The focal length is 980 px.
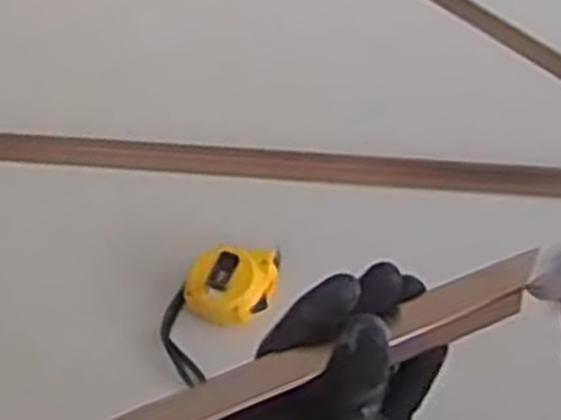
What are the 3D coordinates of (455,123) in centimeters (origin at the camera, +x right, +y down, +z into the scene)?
(15.5, -7.7, 85.5)

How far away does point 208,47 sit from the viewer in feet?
3.07

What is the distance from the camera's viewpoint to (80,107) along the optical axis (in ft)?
3.09

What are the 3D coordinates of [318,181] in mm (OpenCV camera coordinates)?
(35, -27, 883)

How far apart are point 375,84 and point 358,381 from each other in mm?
513

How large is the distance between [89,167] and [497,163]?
372mm

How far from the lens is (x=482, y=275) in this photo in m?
0.46

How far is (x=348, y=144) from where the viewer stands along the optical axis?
87.7 cm

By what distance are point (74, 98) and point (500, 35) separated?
0.41 metres

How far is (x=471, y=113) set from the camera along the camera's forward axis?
2.801 ft

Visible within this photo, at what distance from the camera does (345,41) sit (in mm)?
895

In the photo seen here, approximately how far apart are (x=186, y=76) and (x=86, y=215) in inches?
6.27

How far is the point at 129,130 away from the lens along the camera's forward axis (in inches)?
36.43

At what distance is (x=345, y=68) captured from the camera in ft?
2.92

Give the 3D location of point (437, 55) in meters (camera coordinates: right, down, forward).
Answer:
(0.142, -0.139, 0.871)

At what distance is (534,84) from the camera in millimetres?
863
